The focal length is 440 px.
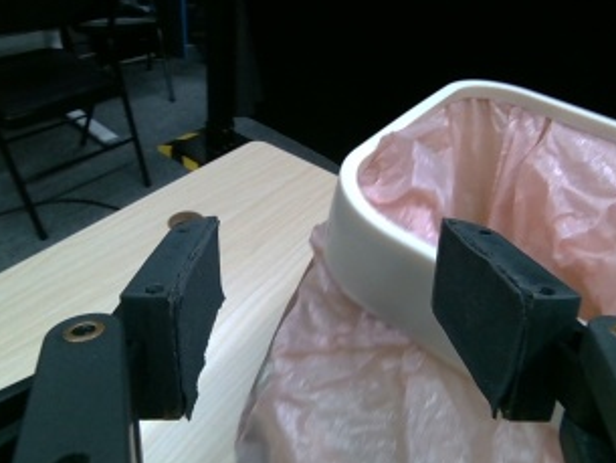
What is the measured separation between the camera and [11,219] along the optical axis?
1.44 metres

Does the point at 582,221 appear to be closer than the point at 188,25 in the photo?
Yes

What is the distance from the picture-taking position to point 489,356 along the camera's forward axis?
0.08m

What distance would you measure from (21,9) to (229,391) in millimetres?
1170

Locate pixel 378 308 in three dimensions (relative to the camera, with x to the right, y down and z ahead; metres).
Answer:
(0.024, 0.026, 0.150)

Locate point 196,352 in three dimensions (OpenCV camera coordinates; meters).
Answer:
(-0.022, 0.023, 0.084)

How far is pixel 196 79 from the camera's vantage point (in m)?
2.43

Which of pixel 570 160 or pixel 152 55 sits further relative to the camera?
pixel 152 55

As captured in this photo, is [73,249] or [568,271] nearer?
[568,271]

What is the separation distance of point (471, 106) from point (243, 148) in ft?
1.80

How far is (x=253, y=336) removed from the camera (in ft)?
1.53

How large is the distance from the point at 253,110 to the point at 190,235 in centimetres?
179.4

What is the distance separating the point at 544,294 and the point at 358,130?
1.52 m

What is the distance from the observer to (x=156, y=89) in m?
2.30

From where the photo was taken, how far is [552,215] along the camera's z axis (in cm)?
21.6

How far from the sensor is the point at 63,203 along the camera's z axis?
1.54m

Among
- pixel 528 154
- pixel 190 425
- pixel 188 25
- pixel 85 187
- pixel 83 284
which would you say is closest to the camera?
pixel 528 154

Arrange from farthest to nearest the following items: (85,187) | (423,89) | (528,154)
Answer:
(85,187) → (423,89) → (528,154)

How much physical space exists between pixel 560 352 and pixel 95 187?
1776 millimetres

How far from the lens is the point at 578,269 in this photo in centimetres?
20.9

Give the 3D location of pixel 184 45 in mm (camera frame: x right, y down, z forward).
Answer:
(-687, -1034, 2408)

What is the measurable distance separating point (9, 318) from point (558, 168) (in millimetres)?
504

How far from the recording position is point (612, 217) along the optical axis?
0.695ft
